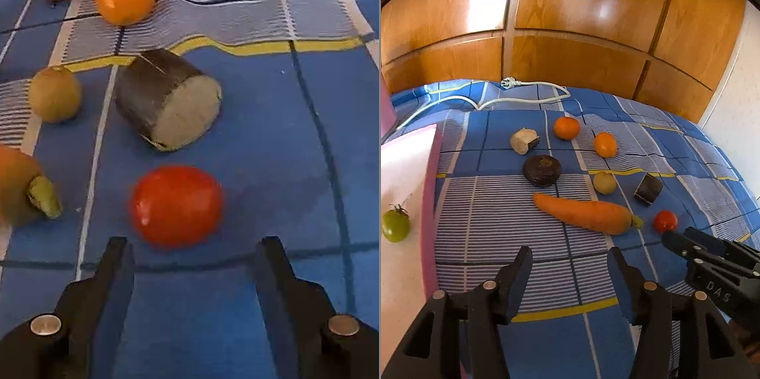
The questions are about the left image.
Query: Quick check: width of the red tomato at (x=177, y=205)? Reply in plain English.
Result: Just about 32 mm.
